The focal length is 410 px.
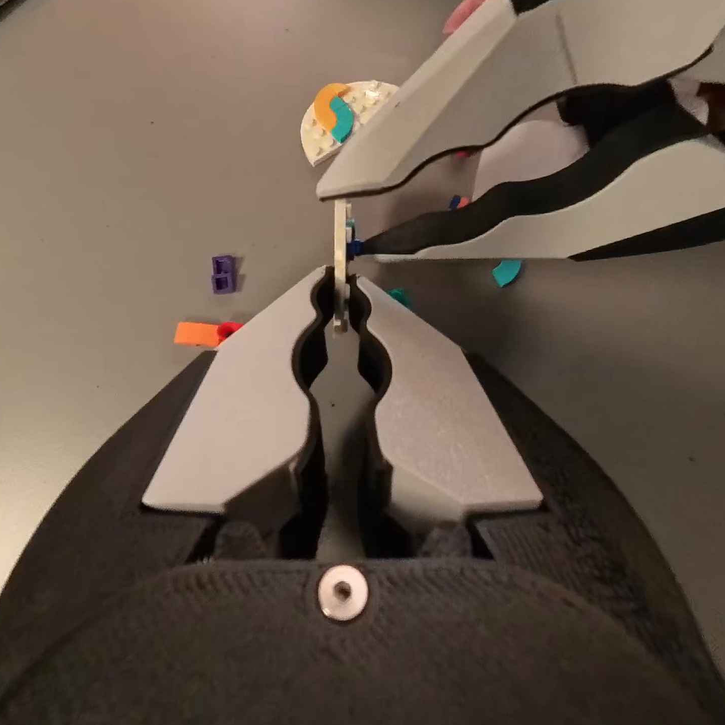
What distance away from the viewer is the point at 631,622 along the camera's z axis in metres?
0.057

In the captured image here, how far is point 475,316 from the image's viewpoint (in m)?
0.164

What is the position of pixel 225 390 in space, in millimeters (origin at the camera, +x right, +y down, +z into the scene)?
(-29, 5, 85)

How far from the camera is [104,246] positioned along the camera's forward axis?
0.551 feet

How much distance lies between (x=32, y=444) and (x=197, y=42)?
215 mm

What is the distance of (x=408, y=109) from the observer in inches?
3.60

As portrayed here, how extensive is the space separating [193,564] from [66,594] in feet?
0.054

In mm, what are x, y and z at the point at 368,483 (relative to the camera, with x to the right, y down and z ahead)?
(1, 40, 145)

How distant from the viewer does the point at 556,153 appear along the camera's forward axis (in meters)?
0.125

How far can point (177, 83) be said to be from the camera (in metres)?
0.192

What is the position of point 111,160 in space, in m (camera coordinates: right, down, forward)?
(-0.121, -0.098, 0.180)

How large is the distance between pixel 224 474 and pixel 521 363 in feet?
0.406

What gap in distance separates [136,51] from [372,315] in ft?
0.723

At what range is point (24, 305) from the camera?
160mm

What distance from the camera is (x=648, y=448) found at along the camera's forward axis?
152 mm

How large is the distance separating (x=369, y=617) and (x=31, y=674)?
38 mm

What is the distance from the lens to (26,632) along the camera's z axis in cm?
5.3

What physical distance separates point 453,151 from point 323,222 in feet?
0.283
